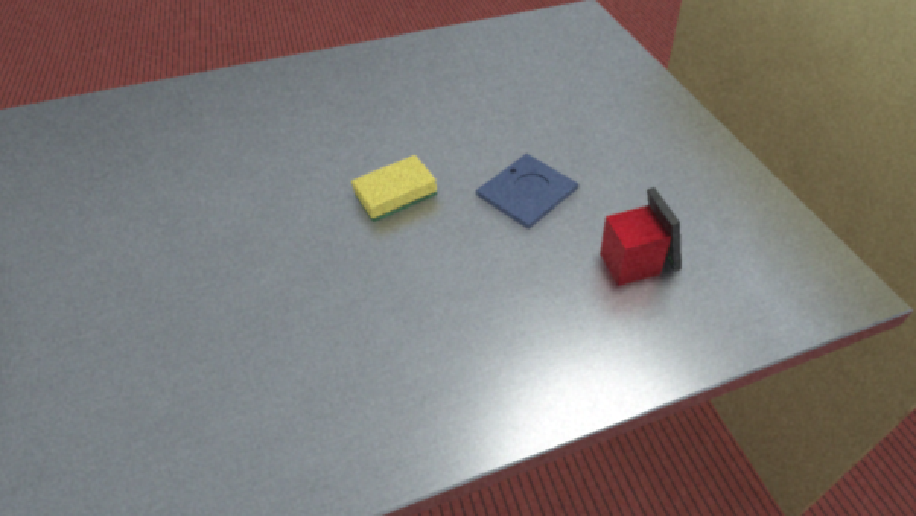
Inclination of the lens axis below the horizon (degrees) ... 50°
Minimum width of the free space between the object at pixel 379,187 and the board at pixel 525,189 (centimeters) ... 5 cm
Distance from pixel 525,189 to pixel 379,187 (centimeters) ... 18 cm
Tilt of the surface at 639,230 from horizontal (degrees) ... 0°
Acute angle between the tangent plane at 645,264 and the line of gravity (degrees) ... 0°
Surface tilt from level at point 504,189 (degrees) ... 0°
